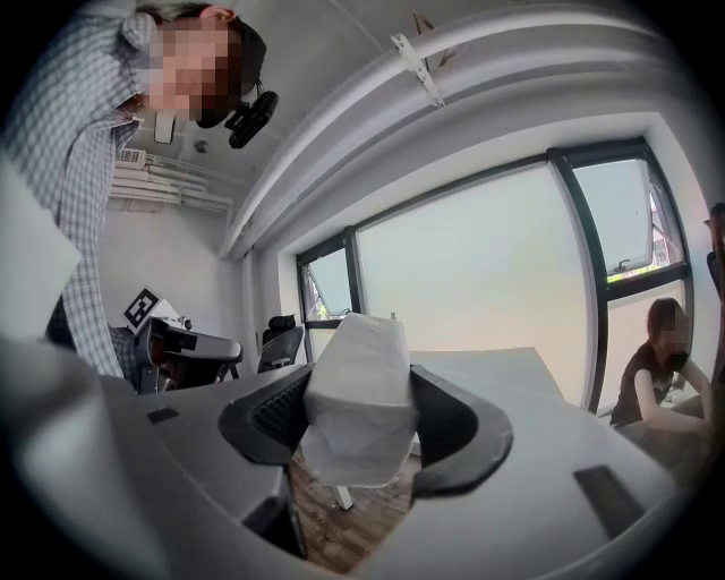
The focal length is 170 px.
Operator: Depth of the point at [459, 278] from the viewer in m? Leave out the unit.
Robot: 1.053
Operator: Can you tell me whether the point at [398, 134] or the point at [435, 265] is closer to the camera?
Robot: point at [398, 134]
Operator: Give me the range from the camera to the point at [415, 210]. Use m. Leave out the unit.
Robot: 1.219
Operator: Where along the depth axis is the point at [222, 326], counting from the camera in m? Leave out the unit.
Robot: 1.977
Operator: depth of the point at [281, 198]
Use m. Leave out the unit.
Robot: 1.187
